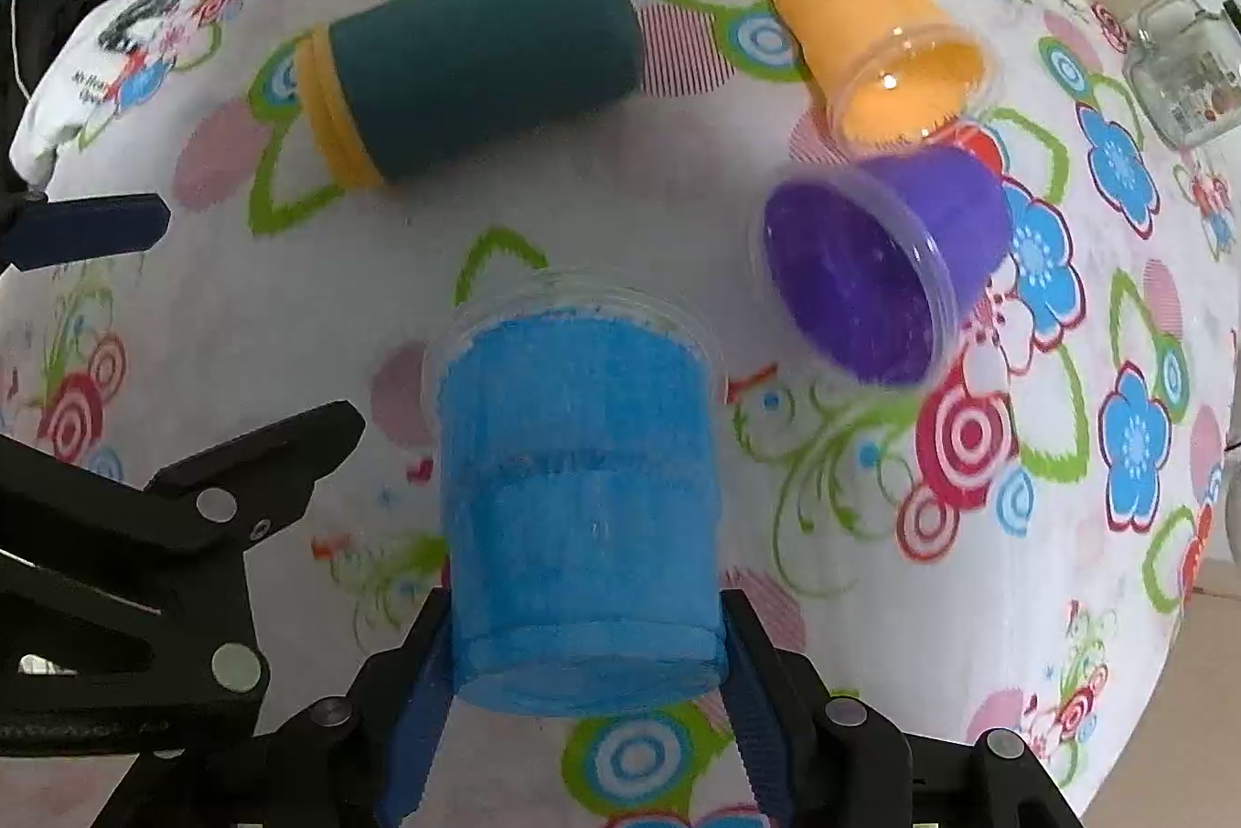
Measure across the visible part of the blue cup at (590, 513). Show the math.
Real size ~ 5.5 cm
Edge pixels: (442, 520), (719, 507)
Size in the image = sqrt((719 - 442)**2 + (520 - 507)**2) = 277 px
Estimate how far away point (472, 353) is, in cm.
11.6
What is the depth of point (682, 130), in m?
0.184
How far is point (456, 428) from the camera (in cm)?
11.3
